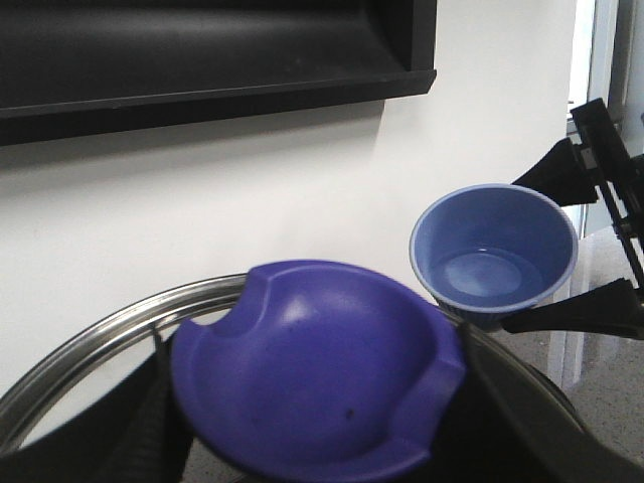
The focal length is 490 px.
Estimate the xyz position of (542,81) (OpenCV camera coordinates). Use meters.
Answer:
(0.307, -0.196, 0.696)

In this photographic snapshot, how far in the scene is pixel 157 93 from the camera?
35.7 centimetres

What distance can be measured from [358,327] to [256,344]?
2.4cm

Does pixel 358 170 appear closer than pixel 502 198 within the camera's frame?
No

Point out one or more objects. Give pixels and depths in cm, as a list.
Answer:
- pale blue ribbed cup [493, 247]: 32.4 cm

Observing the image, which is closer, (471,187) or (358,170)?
(471,187)

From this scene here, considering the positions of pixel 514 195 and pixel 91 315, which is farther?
pixel 91 315

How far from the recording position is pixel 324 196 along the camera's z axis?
53.3 centimetres

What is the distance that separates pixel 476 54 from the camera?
2.005 ft

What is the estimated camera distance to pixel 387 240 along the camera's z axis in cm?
60.2

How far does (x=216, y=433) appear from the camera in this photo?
8.5 centimetres

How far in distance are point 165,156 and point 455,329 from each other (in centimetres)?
36.4

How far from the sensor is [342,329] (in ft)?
0.377

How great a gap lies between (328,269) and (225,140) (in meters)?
0.354

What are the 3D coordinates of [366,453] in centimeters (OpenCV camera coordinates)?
(0.8, 4.0, 8.5)

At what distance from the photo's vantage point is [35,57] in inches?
12.71

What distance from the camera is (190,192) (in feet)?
1.466

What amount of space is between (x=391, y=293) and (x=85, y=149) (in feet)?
1.135
